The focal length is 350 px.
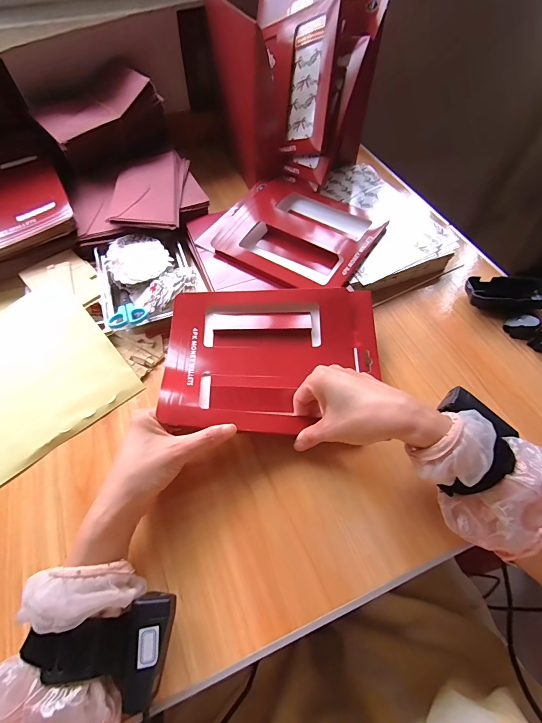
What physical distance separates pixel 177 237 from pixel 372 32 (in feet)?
1.265

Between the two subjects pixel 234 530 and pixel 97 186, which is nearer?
pixel 234 530

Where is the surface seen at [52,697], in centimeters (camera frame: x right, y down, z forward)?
(-14.5, 22.3, 23.0)

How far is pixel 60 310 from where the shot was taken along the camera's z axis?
1.547 ft

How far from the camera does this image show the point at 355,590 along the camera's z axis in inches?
12.44

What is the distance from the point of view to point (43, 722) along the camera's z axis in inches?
8.69

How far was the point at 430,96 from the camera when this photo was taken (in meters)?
1.451

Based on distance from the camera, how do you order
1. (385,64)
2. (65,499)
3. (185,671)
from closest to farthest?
(185,671) < (65,499) < (385,64)

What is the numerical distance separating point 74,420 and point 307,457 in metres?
0.272

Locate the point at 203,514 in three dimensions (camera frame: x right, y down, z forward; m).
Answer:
(-0.068, 0.156, 0.352)

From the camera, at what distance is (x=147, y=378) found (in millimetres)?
440

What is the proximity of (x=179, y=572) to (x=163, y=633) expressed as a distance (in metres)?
0.053

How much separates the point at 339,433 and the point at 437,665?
326 millimetres

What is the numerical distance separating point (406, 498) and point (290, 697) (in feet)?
0.922

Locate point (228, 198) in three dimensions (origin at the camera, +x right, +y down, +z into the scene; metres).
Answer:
(-0.078, -0.301, 0.643)

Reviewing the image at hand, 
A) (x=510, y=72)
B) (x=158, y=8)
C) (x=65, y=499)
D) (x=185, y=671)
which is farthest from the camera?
(x=510, y=72)

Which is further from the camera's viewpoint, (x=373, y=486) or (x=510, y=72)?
(x=510, y=72)

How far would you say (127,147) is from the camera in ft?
2.055

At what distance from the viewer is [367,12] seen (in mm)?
466

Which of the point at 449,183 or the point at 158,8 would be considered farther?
the point at 449,183

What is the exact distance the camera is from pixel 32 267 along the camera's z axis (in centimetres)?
51.1

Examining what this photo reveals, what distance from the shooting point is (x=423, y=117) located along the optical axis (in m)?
1.543

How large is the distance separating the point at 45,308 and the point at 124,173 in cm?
26.8
